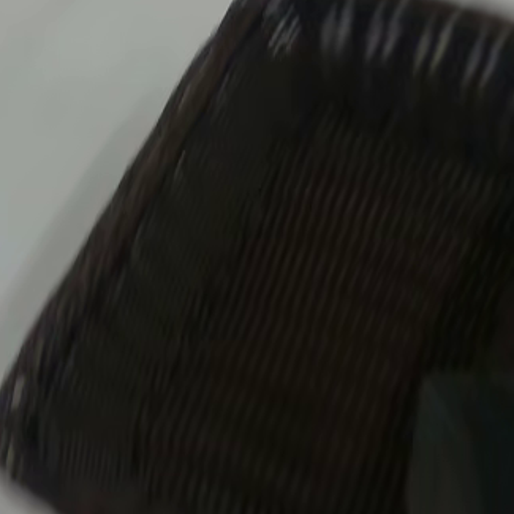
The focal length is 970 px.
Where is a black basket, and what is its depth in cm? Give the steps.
Pixel: (315, 309)
Edges: (131, 164), (470, 367)
Size in the image = √((470 - 131)² + (367 - 164)²) = 395 px
Real size ≈ 21.2 cm
Distance = focal length × real size / size in the image = 970 × 21.2 / 395 = 52.1 cm
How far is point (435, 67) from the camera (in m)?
0.544
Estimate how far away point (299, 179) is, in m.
0.588
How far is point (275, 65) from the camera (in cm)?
57.7
